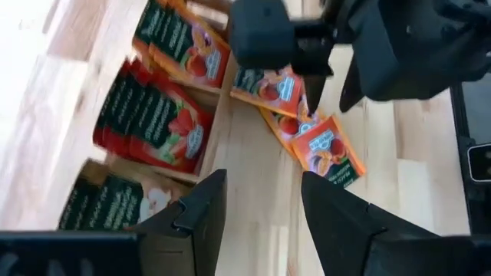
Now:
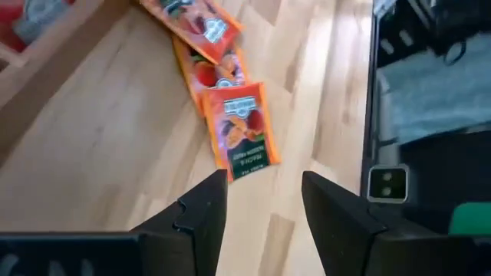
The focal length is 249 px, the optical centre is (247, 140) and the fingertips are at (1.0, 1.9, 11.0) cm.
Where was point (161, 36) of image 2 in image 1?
[252, 111]
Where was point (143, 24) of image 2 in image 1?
[238, 108]
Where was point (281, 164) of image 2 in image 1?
[368, 173]
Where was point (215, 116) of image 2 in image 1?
[305, 155]
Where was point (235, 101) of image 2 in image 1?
[317, 139]
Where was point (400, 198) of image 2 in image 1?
out of view
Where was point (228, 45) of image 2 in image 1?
[298, 96]
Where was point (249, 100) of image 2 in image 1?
[328, 133]
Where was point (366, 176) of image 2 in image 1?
[465, 159]
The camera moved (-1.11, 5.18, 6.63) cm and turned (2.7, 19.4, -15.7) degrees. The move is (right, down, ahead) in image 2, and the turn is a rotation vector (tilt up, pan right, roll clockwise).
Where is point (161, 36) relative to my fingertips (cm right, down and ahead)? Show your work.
Same point in image 1: (252, 111)
Lens distortion: small
Corrected for the turn = (252, 111) rotated by (-2.7, -19.4, 15.7) degrees = (173, 112)
Parallax in y = 112 − 36 = 76 px
Pixels from centre = 112 − 140 = -28 px
Depth = (focal length × move down − pixels from centre × move ahead) ÷ parallax = (249 × 5.18 − (-28) × 6.63) ÷ 76 = (1289.82 − (-185.64)) ÷ 76 = 1475.46 ÷ 76 = 19.4 cm
Right of the camera = (x − centre x) × depth ÷ focal length = (161 − 247) × 19.4 ÷ 249 = -6.7 cm
Down from the camera = (y − centre y) × depth ÷ focal length = (36 − 140) × 19.4 ÷ 249 = -8.1 cm
Offset = (right, down, depth) − fingertips = (-6.7, -8.1, 19.4) − (1.0, 1.9, 11.0) = (-7.7, -10.0, 8.4) cm
Would closing now pinch that exact spot? no
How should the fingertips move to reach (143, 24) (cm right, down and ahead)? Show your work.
Same point in image 1: (238, 108)
Lens distortion: small
Corrected for the turn = (238, 108) rotated by (-2.7, -19.4, 15.7) degrees = (159, 105)
Parallax in y = 105 − 24 = 81 px
Pixels from centre = 105 − 140 = -35 px
Depth = (focal length × move down − pixels from centre × move ahead) ÷ parallax = (249 × 5.18 − (-35) × 6.63) ÷ 81 = (1289.82 − (-232.05)) ÷ 81 = 1521.87 ÷ 81 = 18.8 cm
Right of the camera = (x − centre x) × depth ÷ focal length = (143 − 247) × 18.8 ÷ 249 = -7.9 cm
Down from the camera = (y − centre y) × depth ÷ focal length = (24 − 140) × 18.8 ÷ 249 = -8.8 cm
Offset = (right, down, depth) − fingertips = (-7.9, -8.8, 18.8) − (1.0, 1.9, 11.0) = (-8.9, -10.7, 7.8) cm
Would closing now pinch that exact spot? no
